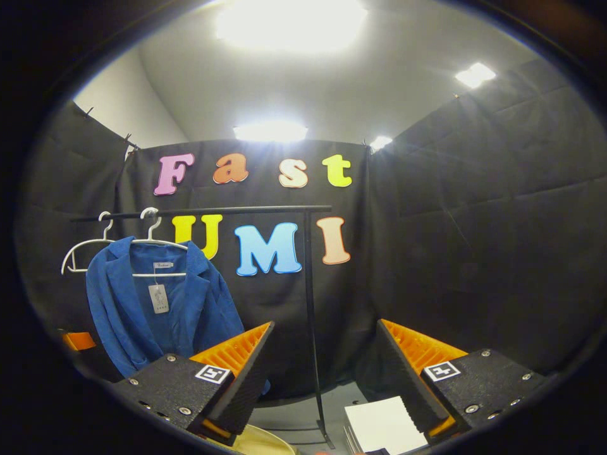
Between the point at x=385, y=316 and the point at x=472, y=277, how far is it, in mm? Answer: 606 millimeters.
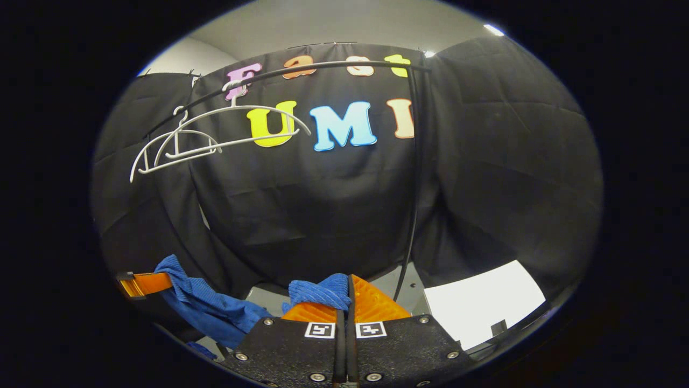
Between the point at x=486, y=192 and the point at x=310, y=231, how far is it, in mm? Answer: 1059 millimeters.
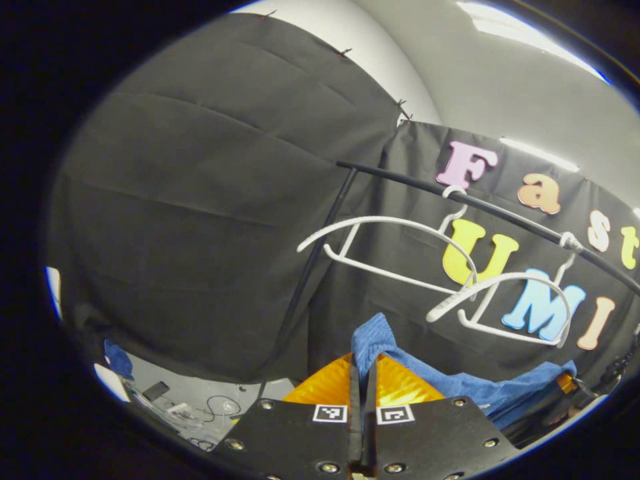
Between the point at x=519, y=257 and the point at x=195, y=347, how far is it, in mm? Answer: 1627 millimeters.
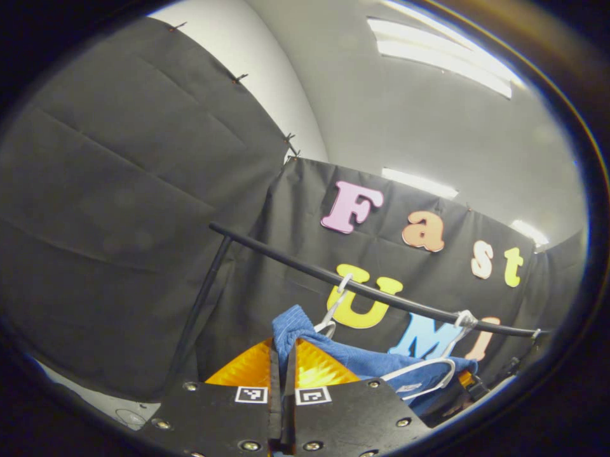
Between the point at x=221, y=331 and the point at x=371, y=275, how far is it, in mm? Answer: 743 millimeters.
